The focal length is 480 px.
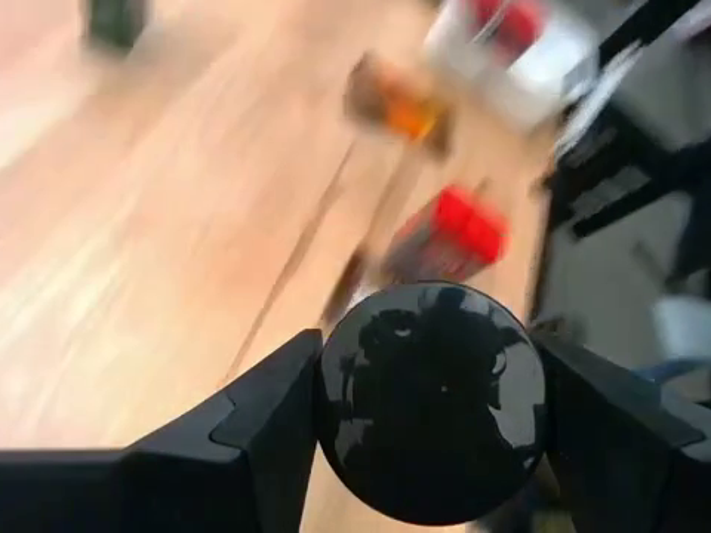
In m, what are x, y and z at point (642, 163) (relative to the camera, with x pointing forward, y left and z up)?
(0.701, -0.431, 0.155)

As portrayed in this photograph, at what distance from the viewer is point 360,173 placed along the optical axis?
44.9 centimetres

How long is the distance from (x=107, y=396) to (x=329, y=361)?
252 mm

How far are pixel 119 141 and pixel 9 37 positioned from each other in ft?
0.334

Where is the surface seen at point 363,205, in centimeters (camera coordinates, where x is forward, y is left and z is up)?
(43.5, -0.8, 5.5)

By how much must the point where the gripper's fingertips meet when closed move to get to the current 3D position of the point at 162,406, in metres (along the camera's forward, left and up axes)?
(0.189, 0.133, -0.066)

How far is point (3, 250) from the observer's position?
292 millimetres

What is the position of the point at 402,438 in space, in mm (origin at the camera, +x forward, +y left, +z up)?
(82, -8, -30)

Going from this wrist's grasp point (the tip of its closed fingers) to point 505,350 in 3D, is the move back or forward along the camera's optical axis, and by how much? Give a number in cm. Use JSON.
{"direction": "back", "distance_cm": 2.6}

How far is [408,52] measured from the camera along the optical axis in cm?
55.5

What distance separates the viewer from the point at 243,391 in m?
0.074

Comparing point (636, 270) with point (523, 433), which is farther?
point (636, 270)

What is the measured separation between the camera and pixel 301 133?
17.08 inches

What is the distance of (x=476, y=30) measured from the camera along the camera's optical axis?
0.542 metres

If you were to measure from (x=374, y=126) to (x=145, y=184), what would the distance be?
0.750ft

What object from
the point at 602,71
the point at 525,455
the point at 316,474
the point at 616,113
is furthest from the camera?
the point at 616,113

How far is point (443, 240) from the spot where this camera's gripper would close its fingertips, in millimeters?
261

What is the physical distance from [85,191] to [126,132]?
0.193 feet

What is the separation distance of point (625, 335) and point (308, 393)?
1.932 metres

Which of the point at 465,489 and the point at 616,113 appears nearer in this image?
the point at 465,489

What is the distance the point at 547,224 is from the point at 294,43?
342 millimetres

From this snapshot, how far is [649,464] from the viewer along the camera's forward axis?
0.194 feet

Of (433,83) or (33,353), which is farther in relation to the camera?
(433,83)

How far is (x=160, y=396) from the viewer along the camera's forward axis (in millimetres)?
299

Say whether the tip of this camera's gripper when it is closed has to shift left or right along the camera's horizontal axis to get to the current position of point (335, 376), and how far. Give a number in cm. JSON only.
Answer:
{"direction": "left", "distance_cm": 1.8}

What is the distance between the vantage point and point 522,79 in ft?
1.783

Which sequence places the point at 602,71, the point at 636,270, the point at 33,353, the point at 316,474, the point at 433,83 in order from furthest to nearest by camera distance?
the point at 636,270
the point at 602,71
the point at 433,83
the point at 316,474
the point at 33,353
